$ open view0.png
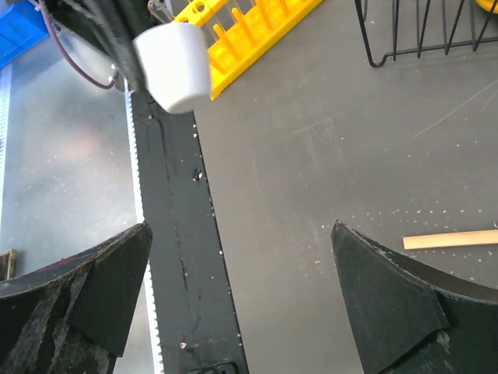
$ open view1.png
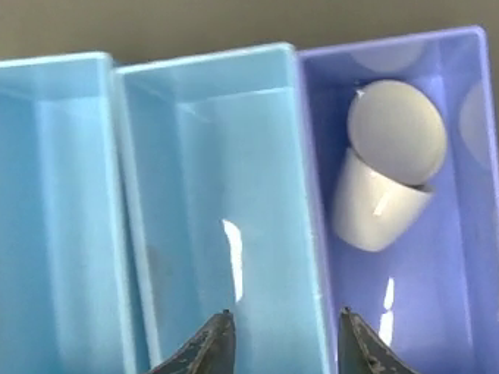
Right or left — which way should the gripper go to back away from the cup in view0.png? right
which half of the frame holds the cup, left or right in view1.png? right
